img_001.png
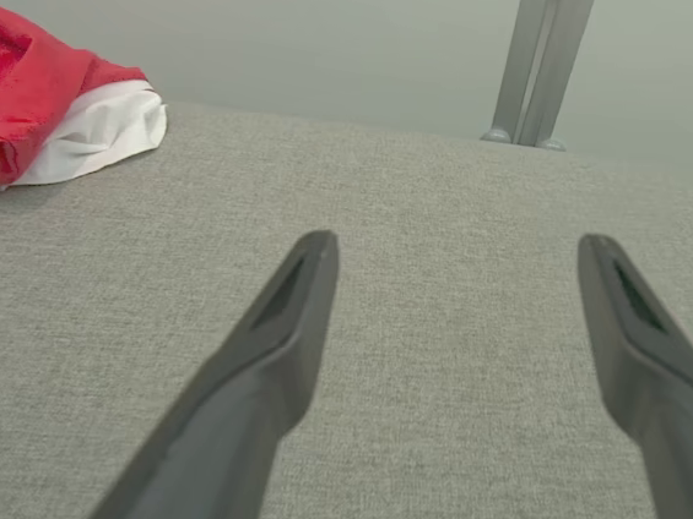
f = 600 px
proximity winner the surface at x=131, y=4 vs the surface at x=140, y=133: The surface at x=140, y=133.
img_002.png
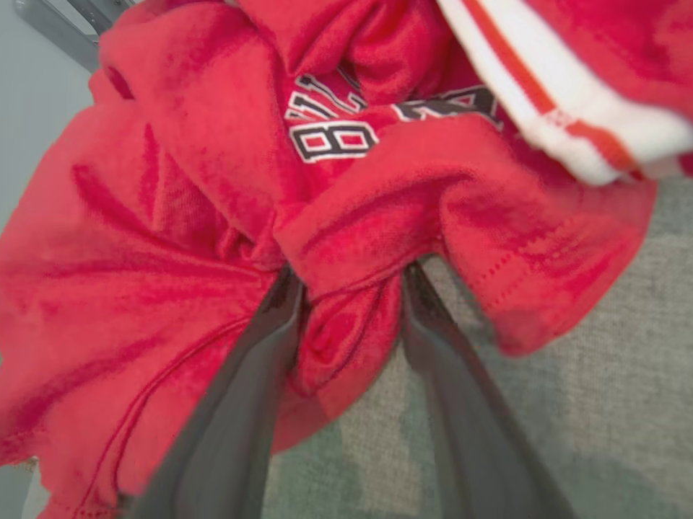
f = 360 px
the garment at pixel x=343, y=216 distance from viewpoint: 8 cm.
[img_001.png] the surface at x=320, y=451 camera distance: 21 cm.
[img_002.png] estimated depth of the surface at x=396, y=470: 9 cm.
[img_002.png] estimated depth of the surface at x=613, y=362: 8 cm.
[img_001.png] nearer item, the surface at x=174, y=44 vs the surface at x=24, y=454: The surface at x=24, y=454.
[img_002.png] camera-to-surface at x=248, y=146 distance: 10 cm.
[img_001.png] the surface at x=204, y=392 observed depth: 7 cm.
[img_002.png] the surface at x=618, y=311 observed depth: 8 cm.
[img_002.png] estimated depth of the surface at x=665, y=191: 9 cm.
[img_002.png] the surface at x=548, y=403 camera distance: 8 cm.
